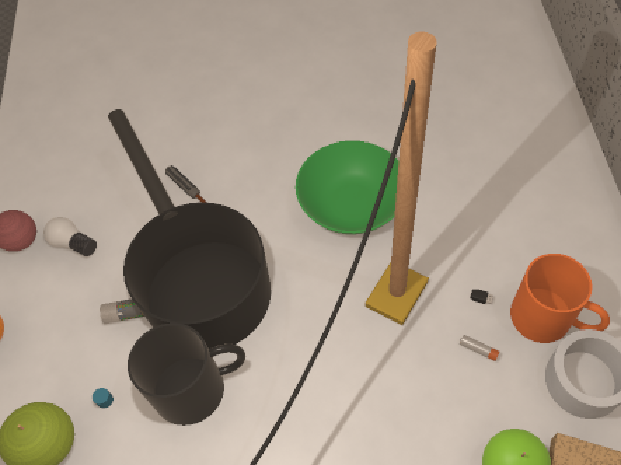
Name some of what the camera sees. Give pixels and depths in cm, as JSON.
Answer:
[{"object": "bowl", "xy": [346, 186], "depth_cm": 99.5}, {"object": "pot", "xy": [194, 259], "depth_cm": 94.7}, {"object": "mug", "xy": [555, 292], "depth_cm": 87.9}]

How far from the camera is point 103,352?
88.8cm

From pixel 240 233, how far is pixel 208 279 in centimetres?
7.8

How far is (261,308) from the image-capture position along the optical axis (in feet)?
2.869

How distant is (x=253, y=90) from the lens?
1.112 meters

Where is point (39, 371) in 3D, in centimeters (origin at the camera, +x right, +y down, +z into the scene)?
(-33.7, 17.5, 88.0)

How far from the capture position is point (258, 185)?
1.012 metres

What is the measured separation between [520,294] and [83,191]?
0.640 m

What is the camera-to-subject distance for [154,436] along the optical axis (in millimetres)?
826

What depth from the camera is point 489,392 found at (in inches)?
32.39

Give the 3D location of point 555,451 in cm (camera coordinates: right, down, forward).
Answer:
(28.0, 25.0, 74.9)

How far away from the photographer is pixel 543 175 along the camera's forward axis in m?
0.989

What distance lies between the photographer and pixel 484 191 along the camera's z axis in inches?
38.63

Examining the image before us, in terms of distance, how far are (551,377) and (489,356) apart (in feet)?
0.258
